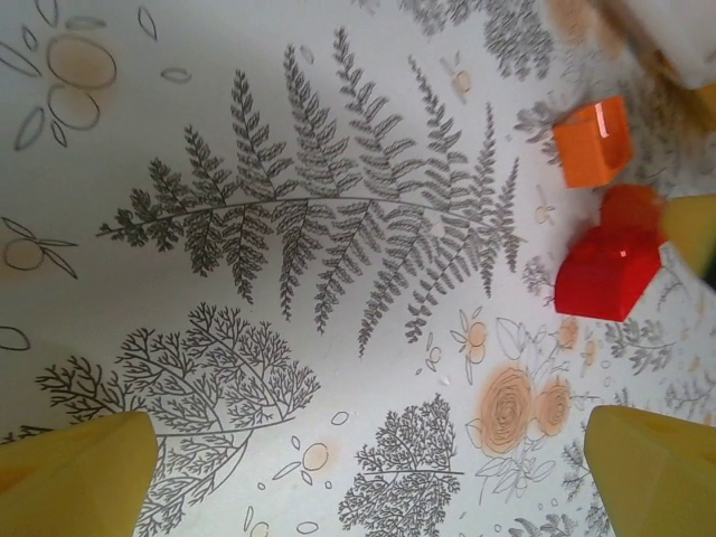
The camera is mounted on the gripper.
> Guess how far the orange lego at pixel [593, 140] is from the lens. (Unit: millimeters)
Somewhere near 191 millimeters.
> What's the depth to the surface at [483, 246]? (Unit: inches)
About 7.0 inches.
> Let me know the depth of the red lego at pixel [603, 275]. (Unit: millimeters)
196 millimeters or so.
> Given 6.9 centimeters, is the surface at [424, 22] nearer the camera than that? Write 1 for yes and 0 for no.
0
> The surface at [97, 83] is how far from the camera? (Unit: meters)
The camera is 0.097 meters from the surface at [97, 83].
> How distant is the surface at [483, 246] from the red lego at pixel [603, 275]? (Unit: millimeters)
~63 millimeters
